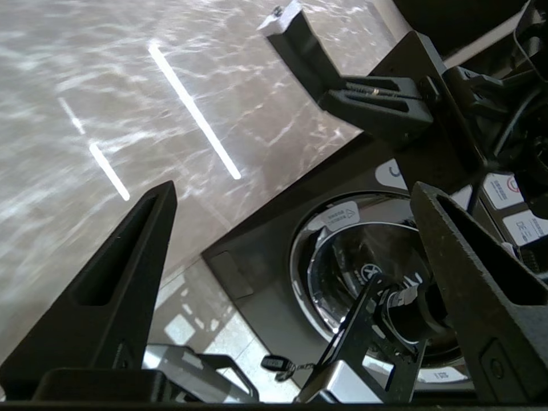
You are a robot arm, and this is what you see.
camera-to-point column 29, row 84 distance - 23 cm.
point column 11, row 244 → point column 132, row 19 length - 22 cm.
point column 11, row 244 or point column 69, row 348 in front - Point column 69, row 348.
